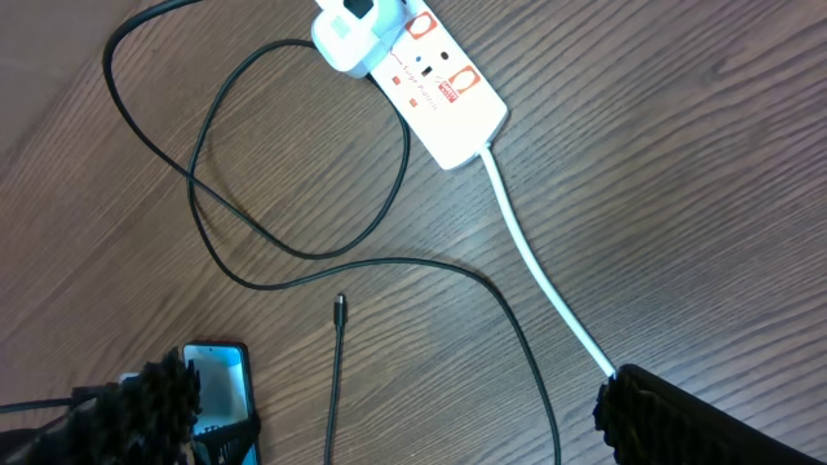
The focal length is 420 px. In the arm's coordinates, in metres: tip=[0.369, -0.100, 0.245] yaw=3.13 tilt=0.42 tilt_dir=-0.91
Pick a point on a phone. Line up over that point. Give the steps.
Phone: pixel (220, 359)
Spot straight below the gripper: (495, 242)
Offset right in the image ~ -0.266 m
Offset up in the image ~ -0.129 m
Image right, in the arm's axes = (cos(yaw), sin(yaw)) = (cos(3.13), sin(3.13)) = (-1.000, 0.012)
Image up, in the arm's axes = (-sin(yaw), cos(yaw)) = (-0.012, -1.000)
Move = offset right * image right + offset up * image up = -0.266 * (-1.000, 0.012) + (-0.129) * (-0.012, -1.000) = (0.268, 0.126) m
Goal = tip + move = (0.369, -0.100) + (0.268, 0.126) = (0.637, 0.026) m
Length of the move = sqrt(0.268**2 + 0.126**2) = 0.296 m
Lined up to begin with (within 0.02 m)? 0.296 >= 0.02, so no
